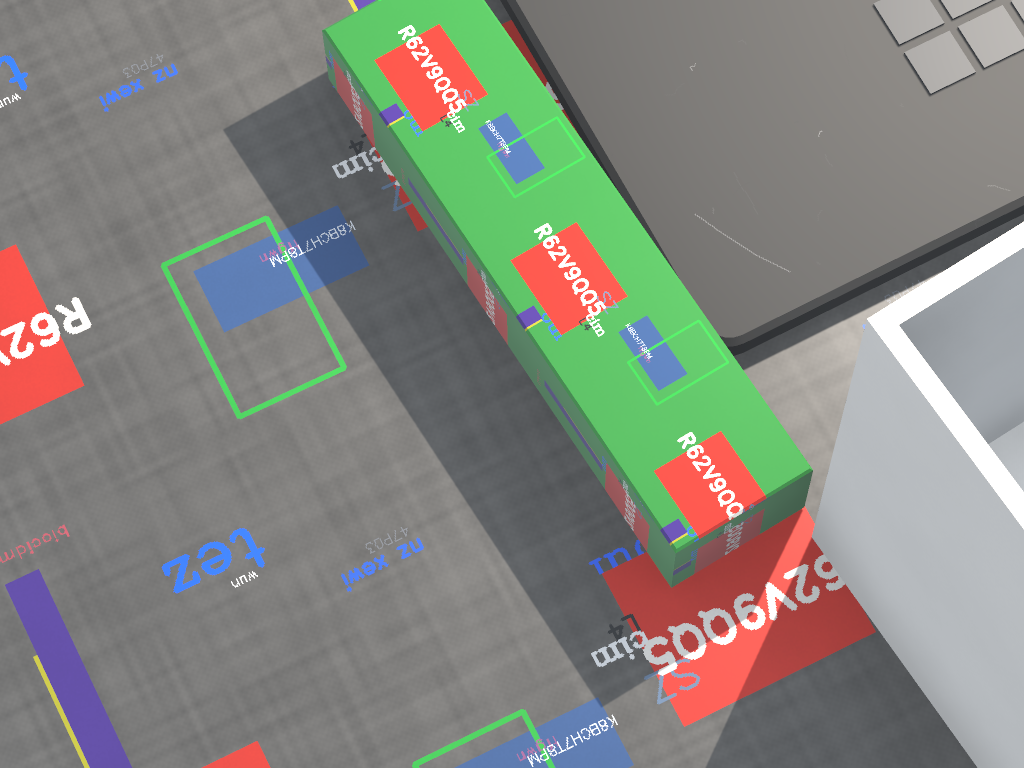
What's the depth to the box at <569, 278>?
Approximately 924 millimetres.
what is distance of point <47, 31> to the camera
Its depth is about 993 millimetres.
How far is point <411, 523> from where the picture was taken?
That's 934 millimetres.
